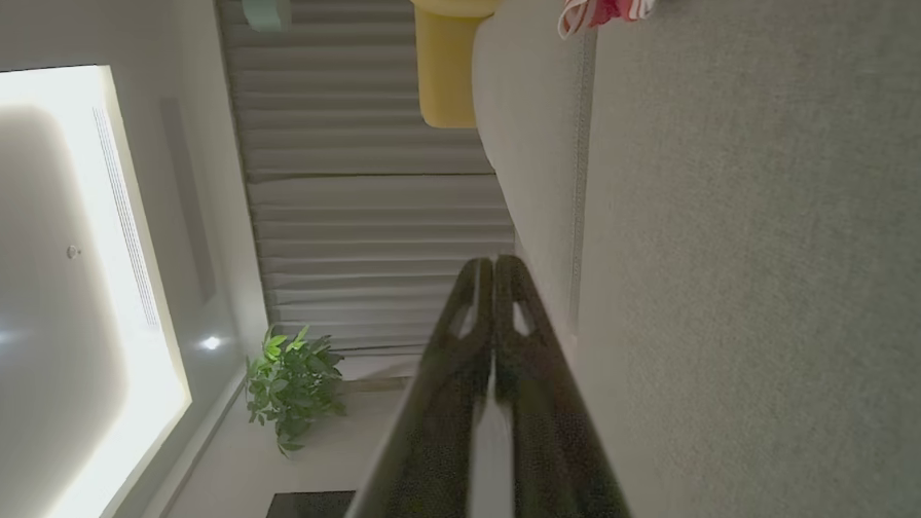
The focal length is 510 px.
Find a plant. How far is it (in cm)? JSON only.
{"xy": [294, 377], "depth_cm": 349.4}
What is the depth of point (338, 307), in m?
4.257
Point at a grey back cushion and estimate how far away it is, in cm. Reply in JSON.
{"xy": [531, 64], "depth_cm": 77.8}
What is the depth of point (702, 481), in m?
0.227
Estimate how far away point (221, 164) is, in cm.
371.5
